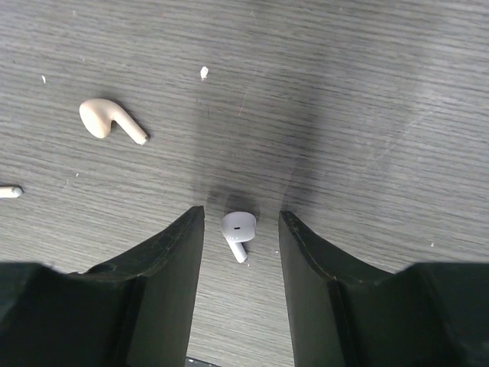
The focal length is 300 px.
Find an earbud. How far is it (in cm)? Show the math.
Location: (238, 225)
Edges: (225, 237), (254, 237)
Size in pixels = 254 - 225 = 29 px
Real size ≈ 1.5 cm
Depth = focal length * real size / size in pixels = 300 * 1.5 / 29 = 15.5 cm
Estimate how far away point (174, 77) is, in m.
0.132
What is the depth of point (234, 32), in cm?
12.0
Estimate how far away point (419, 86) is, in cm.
11.7
